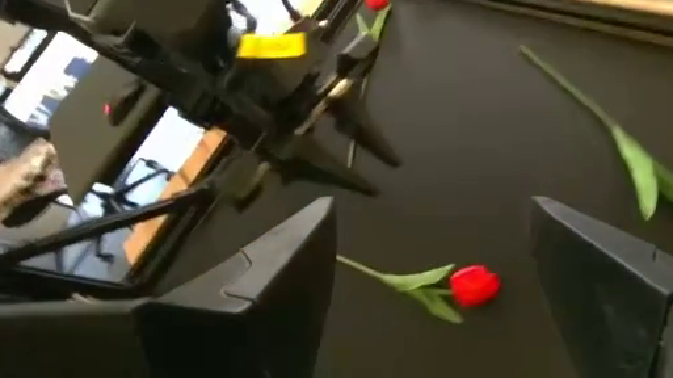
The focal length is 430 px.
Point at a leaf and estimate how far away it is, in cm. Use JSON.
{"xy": [639, 162], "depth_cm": 38.3}
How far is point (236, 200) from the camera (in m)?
0.295
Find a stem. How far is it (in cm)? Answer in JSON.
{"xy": [529, 54], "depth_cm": 53.4}
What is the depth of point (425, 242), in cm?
49.9
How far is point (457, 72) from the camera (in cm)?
59.1
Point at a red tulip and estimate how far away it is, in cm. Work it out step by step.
Pixel: (474, 281)
Edges: (451, 291), (498, 279)
Apparent span = sqrt((498 - 451)**2 + (291 - 279)**2) = 49 px
Real span ~ 4.8 cm
Distance = focal length * real span / apparent span = 430 * 4.8 / 49 = 42.1 cm
